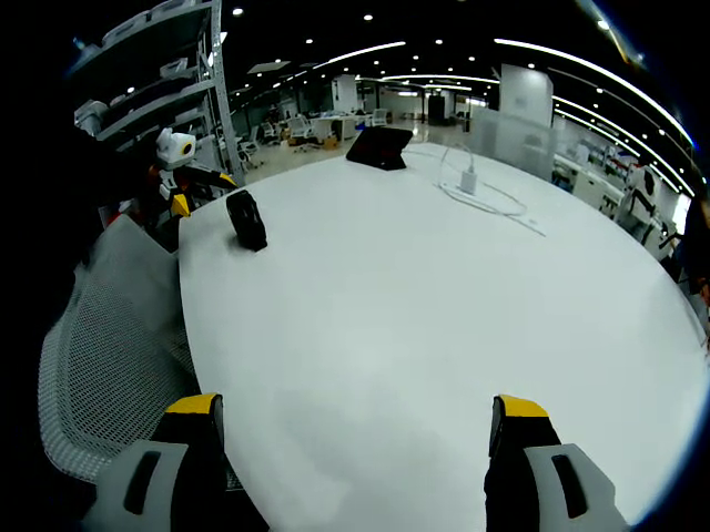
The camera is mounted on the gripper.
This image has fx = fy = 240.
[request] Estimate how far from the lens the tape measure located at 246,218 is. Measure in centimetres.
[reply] Around 34.3 cm.
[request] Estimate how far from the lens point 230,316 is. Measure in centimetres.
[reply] Around 24.9 cm.
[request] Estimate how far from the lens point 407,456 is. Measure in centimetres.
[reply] Around 13.9 cm.
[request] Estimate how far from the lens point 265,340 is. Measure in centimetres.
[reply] Around 22.3 cm.
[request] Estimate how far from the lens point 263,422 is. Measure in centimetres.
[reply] Around 16.2 cm.
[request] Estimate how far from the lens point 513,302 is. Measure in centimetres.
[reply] Around 23.4 cm.
